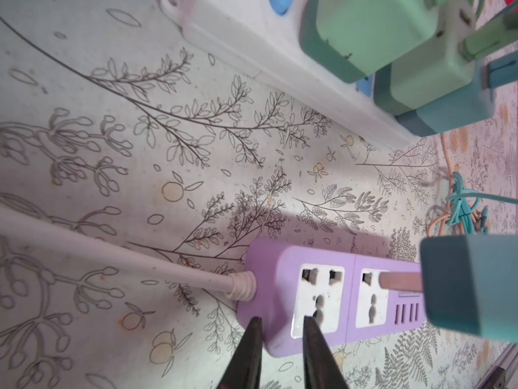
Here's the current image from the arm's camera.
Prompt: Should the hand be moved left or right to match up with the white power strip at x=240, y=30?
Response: My answer: left.

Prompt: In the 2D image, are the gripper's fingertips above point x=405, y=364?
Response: Yes.

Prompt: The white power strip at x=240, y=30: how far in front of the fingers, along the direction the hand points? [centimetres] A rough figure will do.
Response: About 5 cm, forward only.

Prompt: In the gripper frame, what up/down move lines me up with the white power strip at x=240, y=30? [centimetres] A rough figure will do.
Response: Go 11 cm up.

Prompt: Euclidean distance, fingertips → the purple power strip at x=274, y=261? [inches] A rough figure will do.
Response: Around 1 in, I'd say.

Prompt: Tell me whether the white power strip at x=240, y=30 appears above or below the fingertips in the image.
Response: The white power strip at x=240, y=30 appears above the fingertips in the image.

